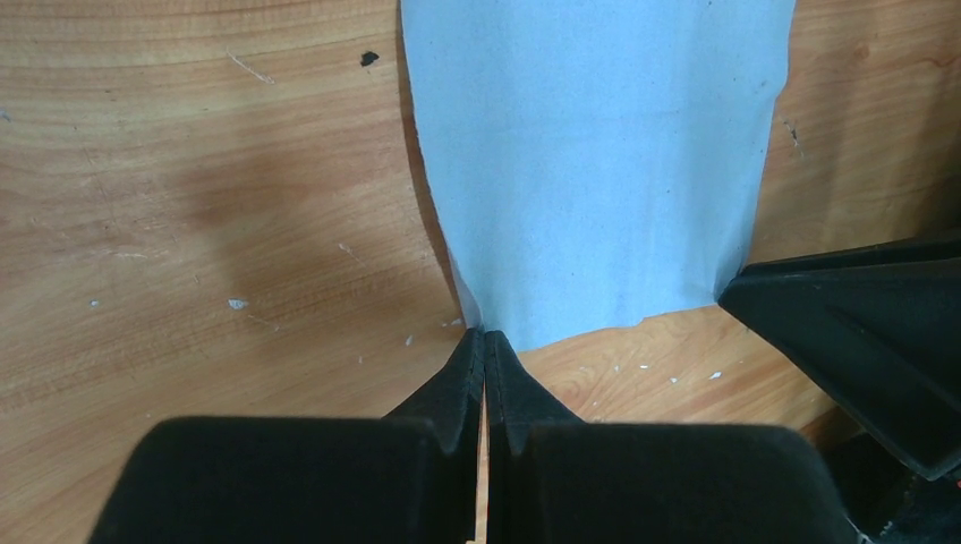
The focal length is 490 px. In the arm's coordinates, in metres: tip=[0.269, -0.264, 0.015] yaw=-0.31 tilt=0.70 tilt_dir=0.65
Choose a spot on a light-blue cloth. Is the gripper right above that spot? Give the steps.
Light-blue cloth: at (602, 158)
Spot straight below the gripper: (478, 330)
Offset right in the picture ≈ 0.040 m
Offset up in the picture ≈ 0.053 m
Picture right, in the arm's axes = (cos(yaw), sin(yaw)) = (cos(-0.31), sin(-0.31)) = (0.952, -0.305)
Picture up, in the arm's axes = (-sin(yaw), cos(yaw)) = (0.305, 0.952)
Move = offset right * picture right + offset up * picture up = 0.040 * (0.952, -0.305) + 0.053 * (0.305, 0.952) = (0.054, 0.038) m
New position = tip + move = (0.269, -0.264) + (0.054, 0.038) = (0.323, -0.226) m
Length of the move = sqrt(0.054^2 + 0.038^2) = 0.066 m
Lined up (within 0.02 m)? 0.066 >= 0.02, so no
